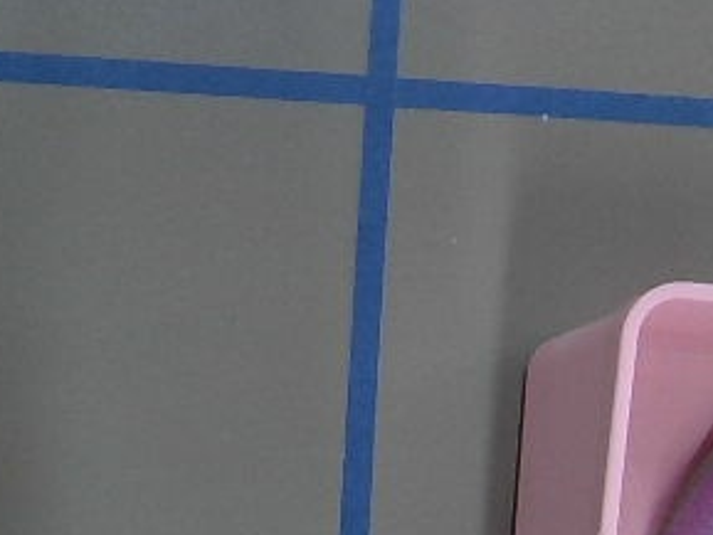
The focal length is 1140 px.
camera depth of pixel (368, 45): 39.9 centimetres
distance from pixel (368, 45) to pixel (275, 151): 4.8 centimetres
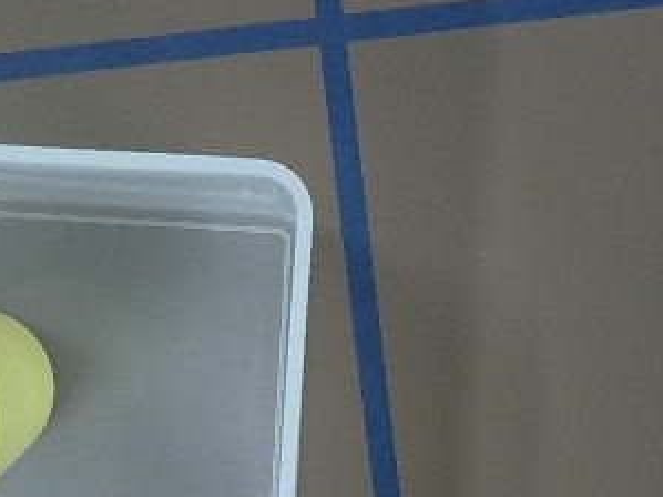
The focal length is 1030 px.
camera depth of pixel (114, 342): 38.0 centimetres
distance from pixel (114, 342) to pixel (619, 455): 18.9 centimetres
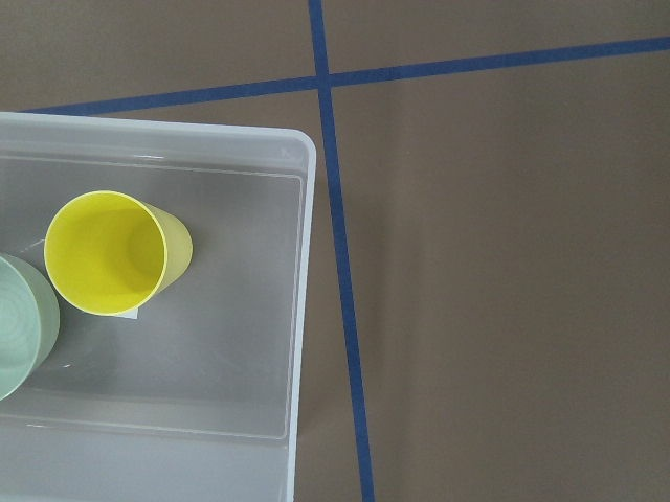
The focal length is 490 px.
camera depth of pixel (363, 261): 37.7 centimetres
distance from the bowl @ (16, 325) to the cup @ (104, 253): 11.1 centimetres
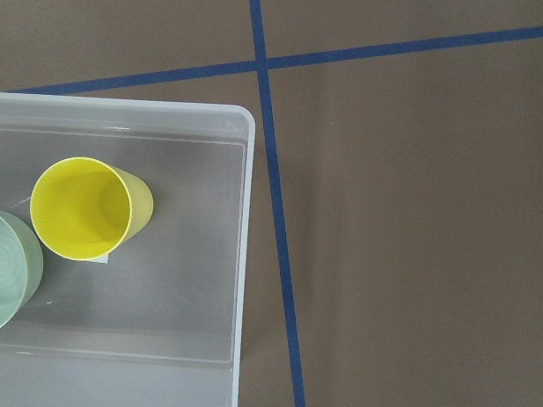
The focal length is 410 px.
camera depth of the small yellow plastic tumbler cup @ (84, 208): 36.1 centimetres
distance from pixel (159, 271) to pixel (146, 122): 13.8 centimetres
